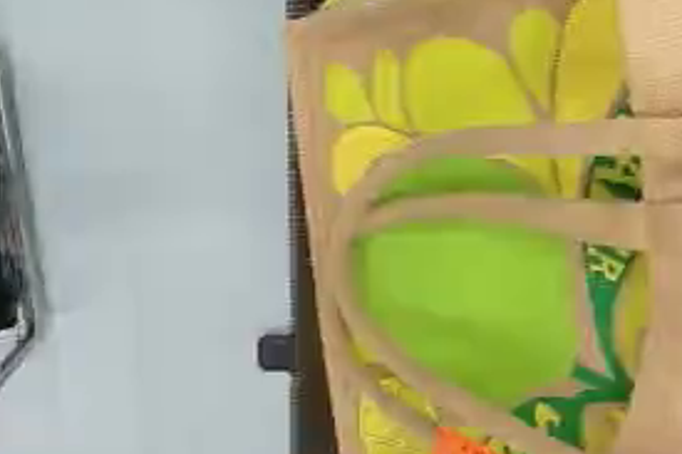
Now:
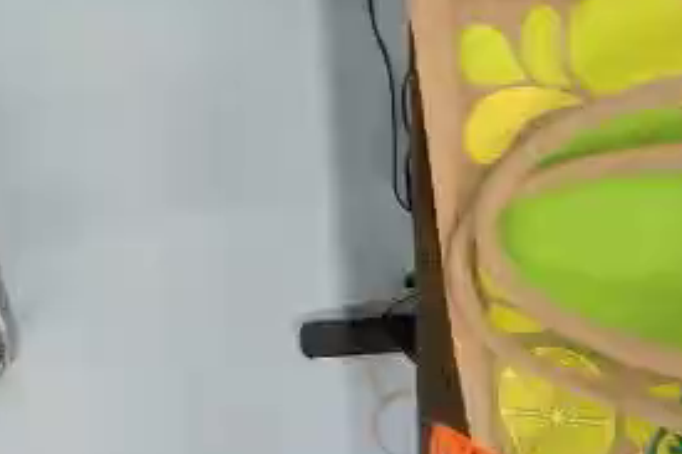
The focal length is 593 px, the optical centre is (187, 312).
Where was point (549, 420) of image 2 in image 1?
[394, 450]
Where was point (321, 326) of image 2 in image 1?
[277, 340]
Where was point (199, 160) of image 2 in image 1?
[168, 167]
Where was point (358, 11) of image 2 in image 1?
hidden
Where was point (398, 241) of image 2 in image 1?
hidden
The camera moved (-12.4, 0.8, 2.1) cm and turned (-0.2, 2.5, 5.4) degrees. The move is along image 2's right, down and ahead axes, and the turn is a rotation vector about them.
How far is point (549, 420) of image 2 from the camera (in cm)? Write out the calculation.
Same point in image 1: (394, 450)
Lens distortion: small
Without the rotation = (394, 450) rotated by (0.2, -2.5, -5.4) degrees = (377, 427)
Shift in x = 377 - 549 = -172 px
Pixels from centre = 377 - 187 = 190 px
Depth = (focal length * move right - pixels from centre * move ahead) / shift = (593 * (-12.4) - 190 * 2.1) / (-172) = (-7353.2 - 399) / (-172) = -7752.2 / (-172) = 45.1 cm
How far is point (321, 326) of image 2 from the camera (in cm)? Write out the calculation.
Same point in image 1: (277, 340)
Lens distortion: small
Without the rotation = (277, 340) rotated by (0.2, -2.5, -5.4) degrees = (253, 330)
Shift in x = 253 - 321 = -68 px
Pixels from centre = 253 - 187 = 66 px
Depth = (focal length * move right - pixels from centre * move ahead) / shift = (593 * (-12.4) - 66 * 2.1) / (-68) = (-7353.2 - 138.6) / (-68) = -7491.8 / (-68) = 110.2 cm
